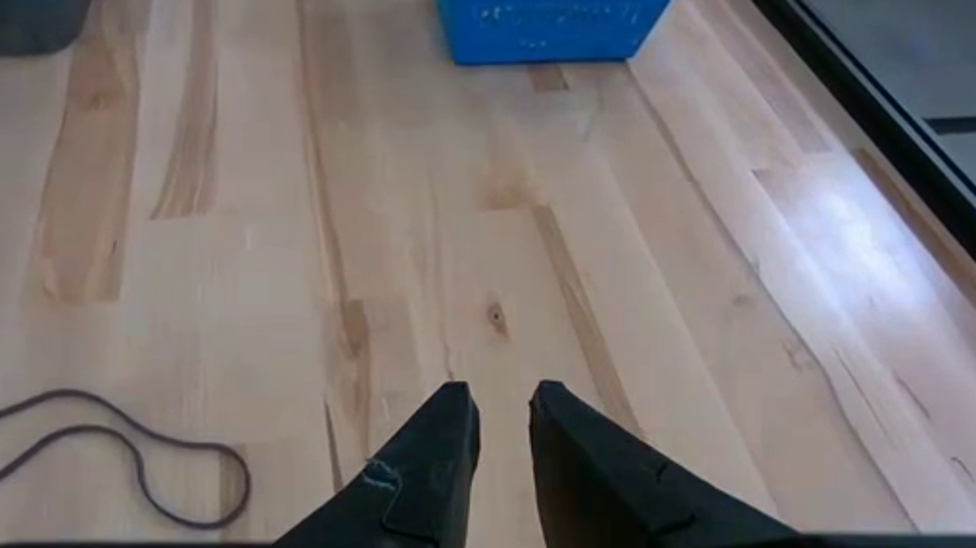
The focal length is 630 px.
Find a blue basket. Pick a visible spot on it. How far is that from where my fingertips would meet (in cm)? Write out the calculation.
Where the fingertips would meet: at (511, 414), depth ≈ 10.9 cm
Blue basket: at (524, 14), depth ≈ 37.6 cm
Ahead = object depth − fingertip depth = 37.6 − 10.9 = 26.7 cm
Right of the fingertips ≈ 3.4 cm
Down from the fingertips ≈ -19.6 cm
Total distance = √(ahead² + right² + down²) = √(26.7² + 3.4² + (-19.6)²) = 33.3 cm
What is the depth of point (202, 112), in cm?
36.3
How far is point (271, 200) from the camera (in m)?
0.329
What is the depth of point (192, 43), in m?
0.399
